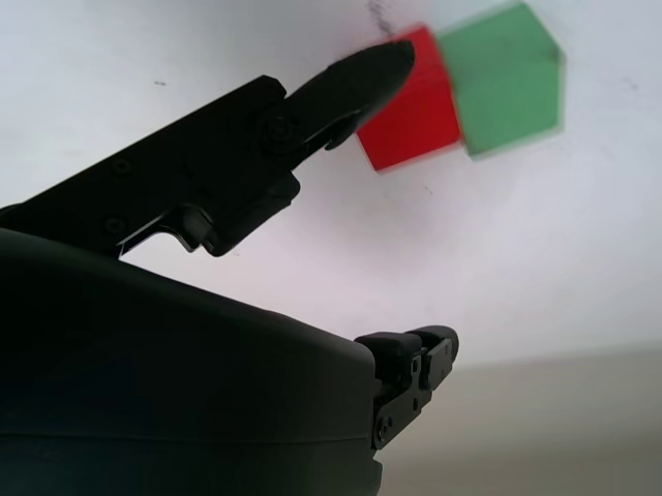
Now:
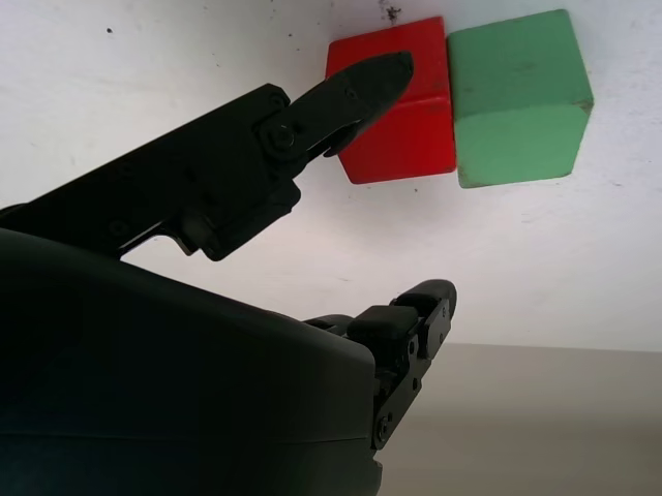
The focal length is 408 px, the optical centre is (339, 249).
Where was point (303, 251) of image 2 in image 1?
[331, 279]
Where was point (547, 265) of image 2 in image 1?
[563, 254]
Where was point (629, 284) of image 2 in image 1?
[647, 262]
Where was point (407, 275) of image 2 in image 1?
[432, 289]
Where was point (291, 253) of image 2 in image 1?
[320, 283]
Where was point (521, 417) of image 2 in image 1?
[580, 441]
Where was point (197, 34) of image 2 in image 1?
[229, 75]
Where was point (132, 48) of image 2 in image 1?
[177, 96]
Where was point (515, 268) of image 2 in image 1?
[534, 262]
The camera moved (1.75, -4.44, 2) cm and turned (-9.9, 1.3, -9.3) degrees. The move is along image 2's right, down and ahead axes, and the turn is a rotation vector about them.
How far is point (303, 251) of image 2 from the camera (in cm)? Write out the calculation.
Same point in image 1: (331, 279)
Lens distortion: small
Without the rotation = (331, 279) rotated by (9.9, -1.3, 9.3) degrees = (323, 206)
Disparity in y = 206 - 251 = -45 px
Pixels from centre = 206 - 249 = -43 px
Depth = (focal length * move down - pixels from centre * move ahead) / disparity = (408 * (-4.44) - (-43) * 2) / (-45) = (-1811.52 - (-86)) / (-45) = -1725.52 / (-45) = 38.3 cm
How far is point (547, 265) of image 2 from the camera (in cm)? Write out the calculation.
Same point in image 1: (563, 254)
Lens distortion: small
Without the rotation = (563, 254) rotated by (9.9, -1.3, 9.3) degrees = (554, 219)
Disparity in y = 219 - 265 = -46 px
Pixels from centre = 219 - 249 = -30 px
Depth = (focal length * move down - pixels from centre * move ahead) / disparity = (408 * (-4.44) - (-30) * 2) / (-46) = (-1811.52 - (-60)) / (-46) = -1751.52 / (-46) = 38.1 cm
